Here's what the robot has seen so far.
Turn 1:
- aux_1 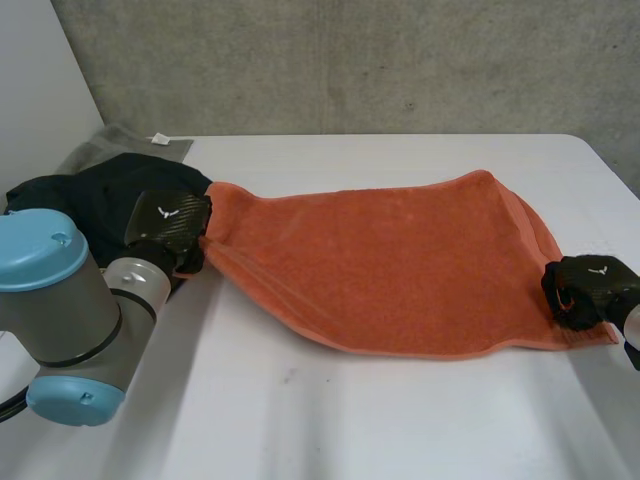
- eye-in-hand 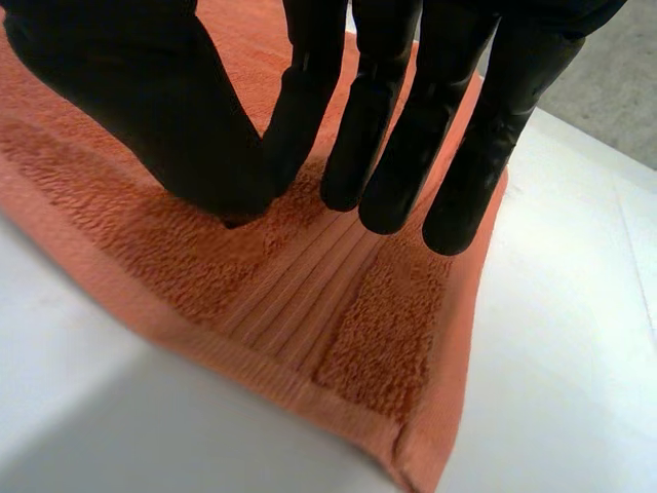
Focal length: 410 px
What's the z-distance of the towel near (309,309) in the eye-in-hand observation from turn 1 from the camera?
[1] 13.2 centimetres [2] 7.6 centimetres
1
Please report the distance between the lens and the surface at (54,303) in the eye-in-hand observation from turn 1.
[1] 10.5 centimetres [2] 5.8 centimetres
1
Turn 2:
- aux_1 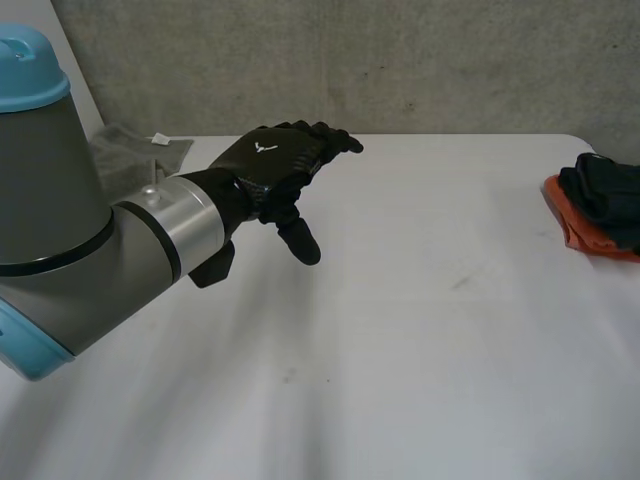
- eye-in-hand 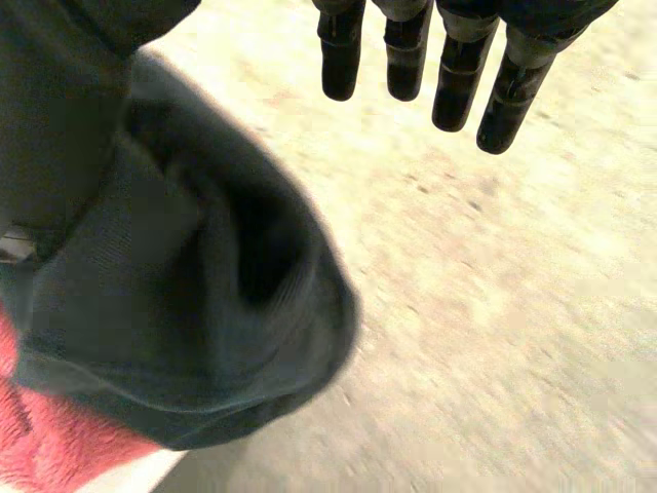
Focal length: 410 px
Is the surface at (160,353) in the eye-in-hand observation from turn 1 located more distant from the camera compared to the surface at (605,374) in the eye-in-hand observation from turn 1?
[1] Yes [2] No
2
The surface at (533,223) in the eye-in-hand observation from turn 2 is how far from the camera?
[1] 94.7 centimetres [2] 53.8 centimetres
2
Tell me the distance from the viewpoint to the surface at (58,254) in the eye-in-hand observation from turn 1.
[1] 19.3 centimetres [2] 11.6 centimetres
2
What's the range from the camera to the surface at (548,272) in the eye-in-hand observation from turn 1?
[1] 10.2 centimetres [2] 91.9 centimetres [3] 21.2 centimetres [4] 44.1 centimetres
3
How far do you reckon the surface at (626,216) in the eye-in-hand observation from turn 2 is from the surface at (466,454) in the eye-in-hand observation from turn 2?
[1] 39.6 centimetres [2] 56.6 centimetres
1
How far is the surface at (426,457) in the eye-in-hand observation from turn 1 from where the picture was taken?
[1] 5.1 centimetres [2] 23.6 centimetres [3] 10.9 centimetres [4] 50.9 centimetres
3
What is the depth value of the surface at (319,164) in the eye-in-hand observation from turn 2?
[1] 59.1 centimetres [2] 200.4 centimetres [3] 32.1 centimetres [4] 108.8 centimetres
1
